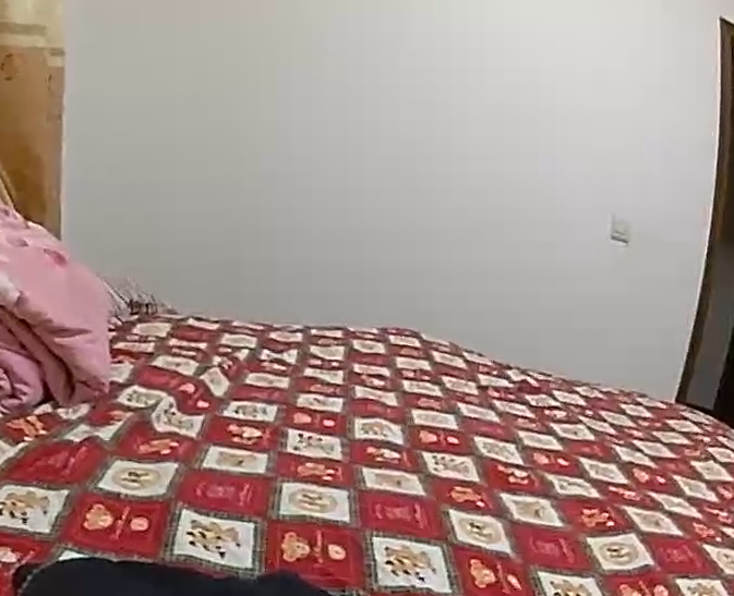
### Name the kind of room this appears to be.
It appears to be a bedroom.

### Measure how far the surface at x=634, y=258 and the bed at x=555, y=481 are from each other. Measure in meters. Number only.
1.89

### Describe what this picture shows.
A bed with a red and white checked patchwork-style cover stands against a plain pale wall, with pink bedding bunched up on the left and a dark object at the bottom edge.

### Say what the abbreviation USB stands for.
Universal Serial Bus

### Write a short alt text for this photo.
A bed with a red and white checked cover beside a plain wall.

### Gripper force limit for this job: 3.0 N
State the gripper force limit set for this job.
3.0 N

